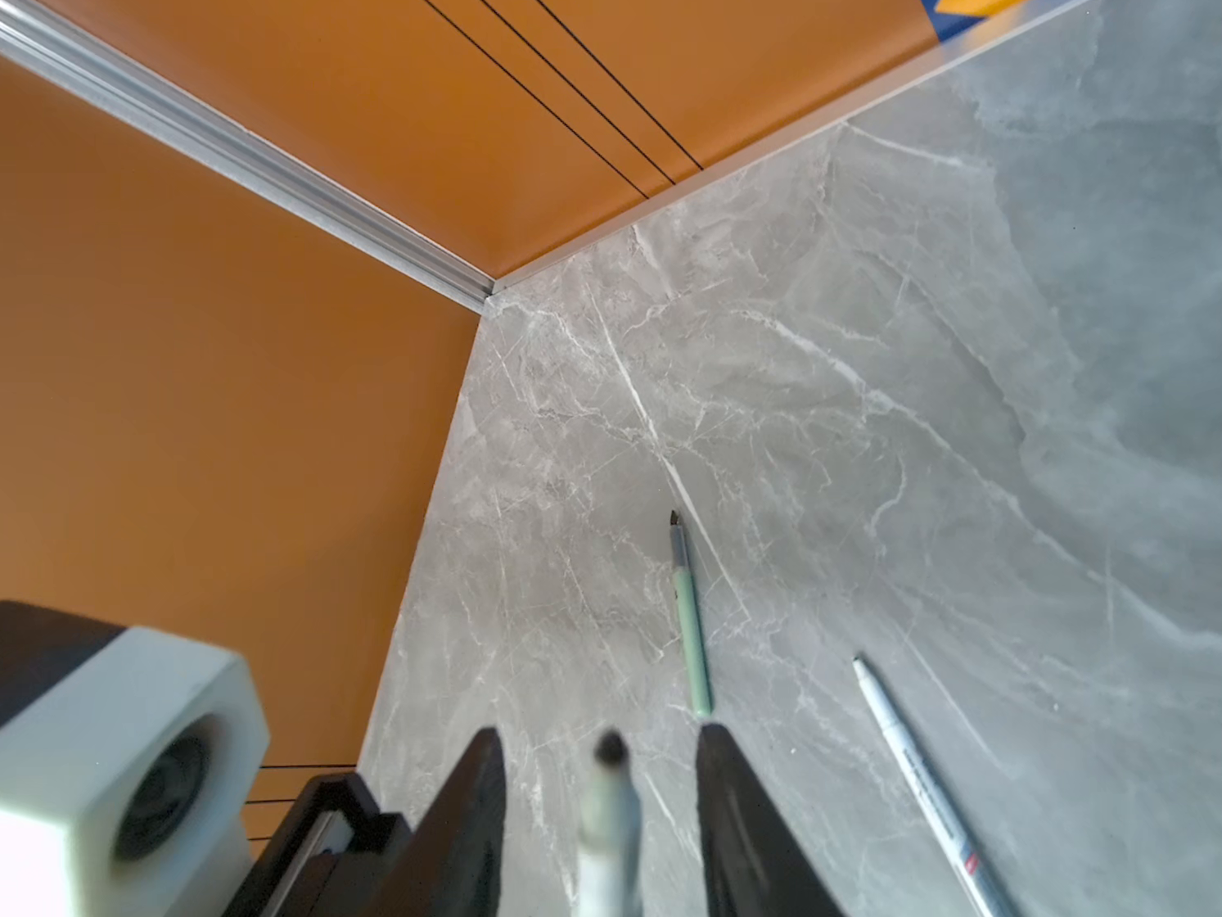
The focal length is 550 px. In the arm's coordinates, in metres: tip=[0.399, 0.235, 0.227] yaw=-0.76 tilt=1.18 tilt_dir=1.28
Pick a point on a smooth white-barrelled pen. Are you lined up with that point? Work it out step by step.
Smooth white-barrelled pen: at (987, 896)
Going straight down, the gripper lands at: (991, 767)
Gap right in the image ≈ -0.011 m
Gap up in the image ≈ -0.039 m
Image right, in the arm's axes = (cos(yaw), sin(yaw)) = (cos(-0.76), sin(-0.76)) = (0.725, -0.689)
Image up, in the arm's axes = (-sin(yaw), cos(yaw)) = (0.689, 0.725)
Move = gap right * image right + gap up * image up = -0.011 * (0.725, -0.689) + (-0.039) * (0.689, 0.725) = (-0.035, -0.021) m
Target = tip + move = (0.399, 0.235) + (-0.035, -0.021) = (0.364, 0.214) m
Distance to move = sqrt((-0.035)^2 + (-0.021)^2) = 0.041 m
Lined up (within 0.02 m)? 0.041 >= 0.02, so no
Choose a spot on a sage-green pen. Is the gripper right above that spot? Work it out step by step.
Sage-green pen: at (676, 527)
Going straight down, the gripper lands at: (991, 767)
Gap right in the image ≈ -0.147 m
Gap up in the image ≈ 0.131 m
Image right, in the arm's axes = (cos(yaw), sin(yaw)) = (cos(-0.76), sin(-0.76)) = (0.725, -0.689)
Image up, in the arm's axes = (-sin(yaw), cos(yaw)) = (0.689, 0.725)
Move = gap right * image right + gap up * image up = -0.147 * (0.725, -0.689) + 0.131 * (0.689, 0.725) = (-0.016, 0.196) m
Target = tip + move = (0.399, 0.235) + (-0.016, 0.196) = (0.383, 0.431) m
Distance to move = sqrt((-0.016)^2 + 0.196^2) = 0.197 m
Lined up (within 0.02 m)? 0.197 >= 0.02, so no
